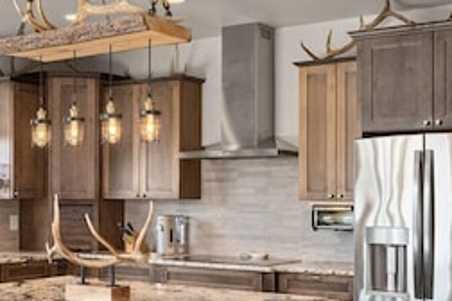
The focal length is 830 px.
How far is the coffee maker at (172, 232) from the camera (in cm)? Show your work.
Edges: (174, 213), (174, 256)
Physical size ≈ 35.7 cm
Size in pixels = 256 - 213 = 43 px
Distance = focal length * physical size / size in pixels = 830 * 35.7 / 43 = 689.1 cm
